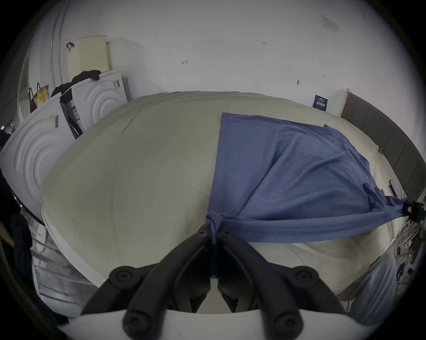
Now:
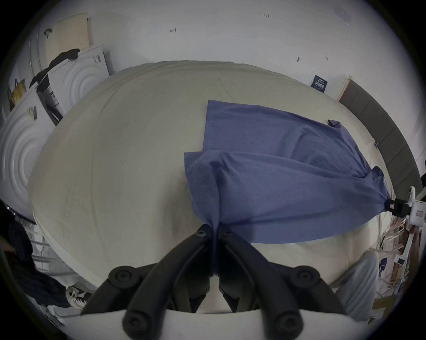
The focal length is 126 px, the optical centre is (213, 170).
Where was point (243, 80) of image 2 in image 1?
[249, 107]
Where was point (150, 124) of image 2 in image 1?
[170, 143]
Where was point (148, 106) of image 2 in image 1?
[168, 129]
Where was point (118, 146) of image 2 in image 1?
[141, 159]
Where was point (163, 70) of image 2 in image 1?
[178, 99]
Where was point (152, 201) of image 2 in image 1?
[172, 202]
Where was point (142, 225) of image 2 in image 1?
[161, 221]
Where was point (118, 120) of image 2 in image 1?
[140, 139]
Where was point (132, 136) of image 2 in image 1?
[154, 152]
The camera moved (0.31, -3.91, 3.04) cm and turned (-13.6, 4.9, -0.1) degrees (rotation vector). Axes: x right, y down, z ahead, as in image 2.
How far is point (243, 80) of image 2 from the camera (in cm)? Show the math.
Match in image 1: (249, 107)
Lens distortion: too large to triangulate
Estimated depth ~ 43.1 cm
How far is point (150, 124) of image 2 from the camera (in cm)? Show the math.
Match in image 1: (170, 143)
Lens distortion: too large to triangulate
Estimated depth ~ 24.8 cm
